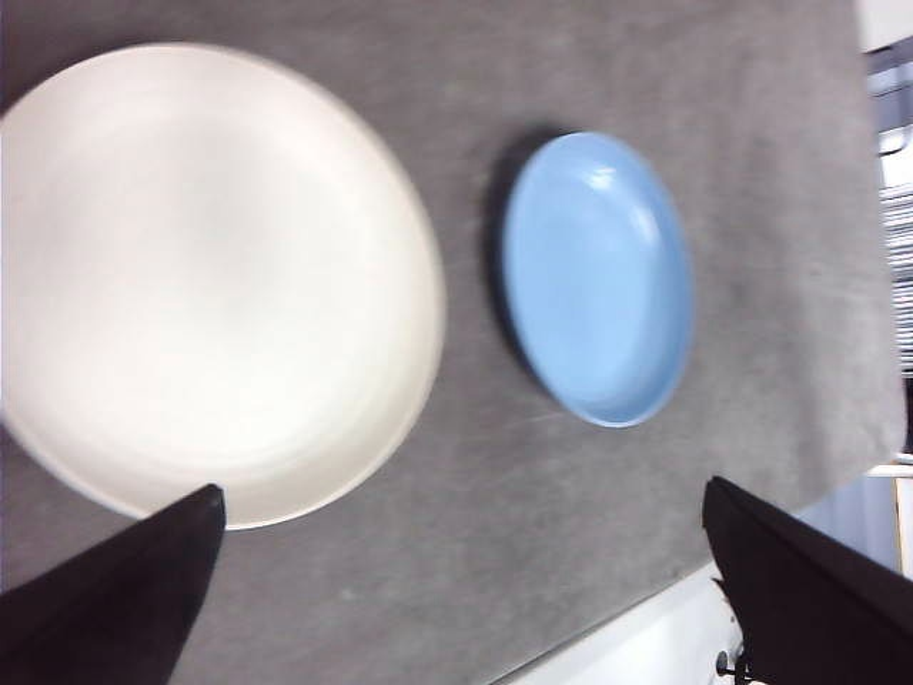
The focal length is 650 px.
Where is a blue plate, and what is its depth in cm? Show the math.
Location: (599, 280)
Edge pixels: (594, 133), (594, 424)
Span in pixels = 424 - 133 = 291 px
Physical span: about 19.5 cm
Distance = focal length * physical span / span in pixels = 650 * 19.5 / 291 = 43.6 cm
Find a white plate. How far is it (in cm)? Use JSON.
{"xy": [200, 270], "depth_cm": 28.5}
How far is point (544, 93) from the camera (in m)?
0.452
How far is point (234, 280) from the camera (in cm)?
29.5
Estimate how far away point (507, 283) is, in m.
0.389
